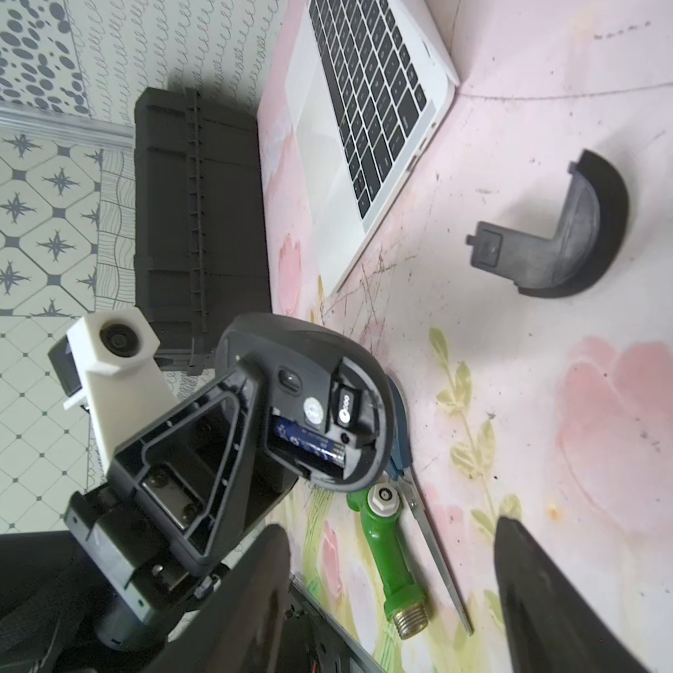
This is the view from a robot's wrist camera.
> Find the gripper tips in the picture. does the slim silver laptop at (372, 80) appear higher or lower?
The slim silver laptop at (372, 80) is higher in the picture.
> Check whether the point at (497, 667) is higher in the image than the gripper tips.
No.
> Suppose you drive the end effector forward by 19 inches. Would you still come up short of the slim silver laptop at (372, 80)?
no
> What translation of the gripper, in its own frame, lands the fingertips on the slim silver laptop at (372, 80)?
The gripper should go 15 millimetres left, 118 millimetres up and 276 millimetres forward.
